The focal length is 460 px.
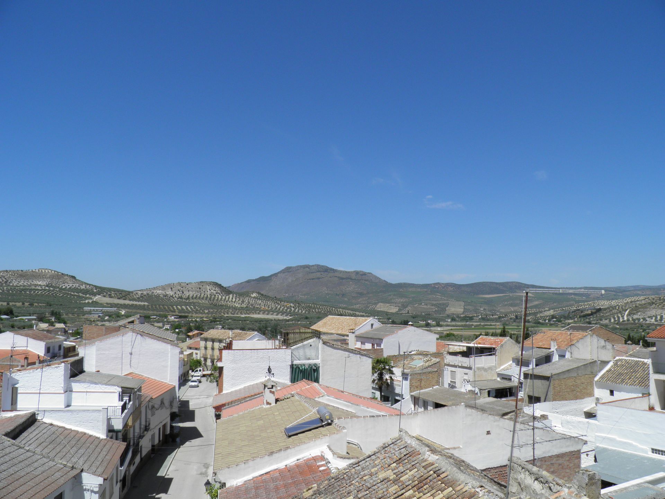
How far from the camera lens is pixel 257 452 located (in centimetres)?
1080

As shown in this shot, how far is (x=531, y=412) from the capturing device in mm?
21234

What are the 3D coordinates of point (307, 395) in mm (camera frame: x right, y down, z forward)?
(-895, 5289, 16578)

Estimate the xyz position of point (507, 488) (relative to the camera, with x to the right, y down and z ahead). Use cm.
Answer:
(228, 311, 597)

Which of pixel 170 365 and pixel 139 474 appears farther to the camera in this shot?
pixel 170 365

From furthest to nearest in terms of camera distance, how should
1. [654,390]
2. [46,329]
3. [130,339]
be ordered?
[46,329], [130,339], [654,390]

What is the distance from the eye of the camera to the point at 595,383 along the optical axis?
25.2m

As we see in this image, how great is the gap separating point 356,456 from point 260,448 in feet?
7.76

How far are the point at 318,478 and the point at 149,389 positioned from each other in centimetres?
1837

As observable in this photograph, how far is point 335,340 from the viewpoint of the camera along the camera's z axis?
1896 inches

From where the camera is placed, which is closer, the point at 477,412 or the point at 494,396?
the point at 477,412

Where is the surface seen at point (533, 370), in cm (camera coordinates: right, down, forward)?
(1128, 677, 2573)

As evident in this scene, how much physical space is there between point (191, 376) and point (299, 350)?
39.5 metres

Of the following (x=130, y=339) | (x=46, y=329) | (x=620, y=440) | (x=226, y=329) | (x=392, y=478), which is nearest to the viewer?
(x=392, y=478)

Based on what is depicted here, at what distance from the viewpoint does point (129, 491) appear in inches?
722

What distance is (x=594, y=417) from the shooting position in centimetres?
2350

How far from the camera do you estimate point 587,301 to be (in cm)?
7175

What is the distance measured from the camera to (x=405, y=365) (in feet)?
111

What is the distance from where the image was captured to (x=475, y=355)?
123ft

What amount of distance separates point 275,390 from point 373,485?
436 inches

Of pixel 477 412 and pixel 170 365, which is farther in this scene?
pixel 170 365

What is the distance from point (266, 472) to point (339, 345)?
14365mm

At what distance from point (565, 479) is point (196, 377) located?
4766 centimetres
